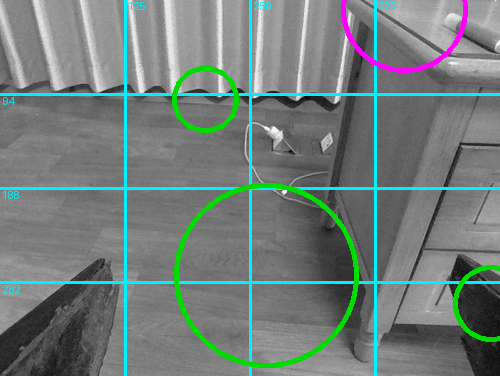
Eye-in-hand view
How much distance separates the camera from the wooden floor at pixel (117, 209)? 40.3 in
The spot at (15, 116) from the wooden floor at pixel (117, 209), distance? 29.8 in
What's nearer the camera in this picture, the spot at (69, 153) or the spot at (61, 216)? the spot at (61, 216)
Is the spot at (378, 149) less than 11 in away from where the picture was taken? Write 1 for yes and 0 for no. 0
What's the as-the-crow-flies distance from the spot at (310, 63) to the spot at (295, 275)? 38.4 in
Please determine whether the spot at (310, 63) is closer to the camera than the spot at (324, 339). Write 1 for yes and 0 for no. 0
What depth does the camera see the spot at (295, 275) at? 33.8 in
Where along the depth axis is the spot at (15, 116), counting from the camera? 57.7 in
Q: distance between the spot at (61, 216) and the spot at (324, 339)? 27.0 in
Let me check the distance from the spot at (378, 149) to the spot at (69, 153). 38.9 in
